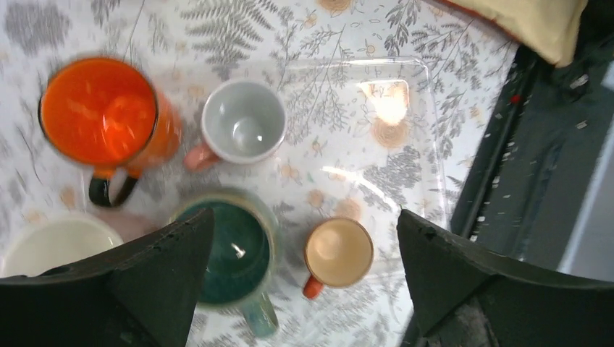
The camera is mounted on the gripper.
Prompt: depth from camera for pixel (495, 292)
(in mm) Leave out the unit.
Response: 71

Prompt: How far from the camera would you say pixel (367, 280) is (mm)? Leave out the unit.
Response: 346

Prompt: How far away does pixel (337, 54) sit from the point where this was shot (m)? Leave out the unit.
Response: 0.356

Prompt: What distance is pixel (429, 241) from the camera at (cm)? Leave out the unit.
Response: 10.9

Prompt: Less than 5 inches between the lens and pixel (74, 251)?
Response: No.

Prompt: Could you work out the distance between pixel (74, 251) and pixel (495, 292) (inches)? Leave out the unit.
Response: 9.9

